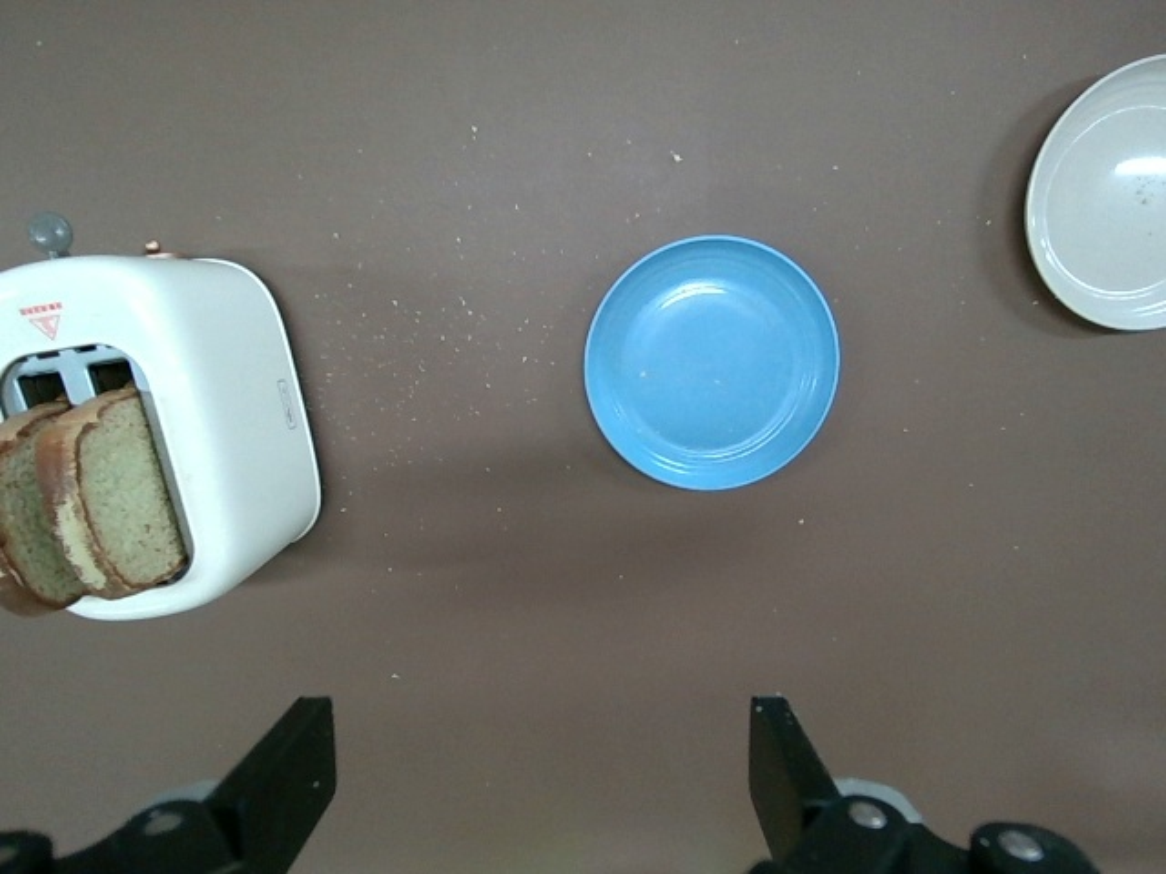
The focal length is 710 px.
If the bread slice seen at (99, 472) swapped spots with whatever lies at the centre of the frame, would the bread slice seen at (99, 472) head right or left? Right
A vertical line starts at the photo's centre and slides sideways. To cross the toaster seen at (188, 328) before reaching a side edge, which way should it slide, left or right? Left
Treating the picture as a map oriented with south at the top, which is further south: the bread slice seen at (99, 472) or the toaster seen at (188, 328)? The toaster
